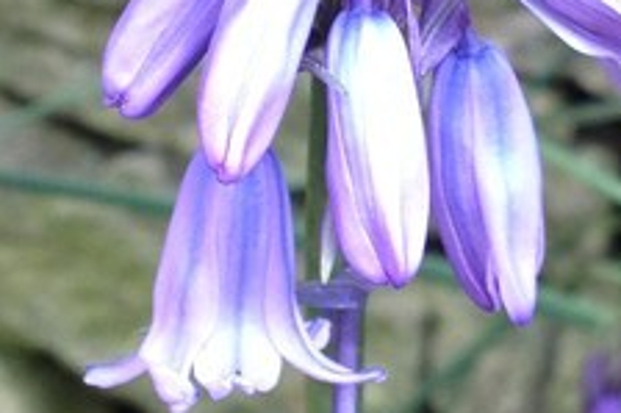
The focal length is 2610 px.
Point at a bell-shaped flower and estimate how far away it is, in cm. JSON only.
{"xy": [225, 295], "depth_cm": 22.8}
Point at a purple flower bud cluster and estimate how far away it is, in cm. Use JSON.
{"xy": [381, 48], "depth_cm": 21.9}
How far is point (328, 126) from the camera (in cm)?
22.1
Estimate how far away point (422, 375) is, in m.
0.493
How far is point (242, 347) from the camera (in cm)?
22.8
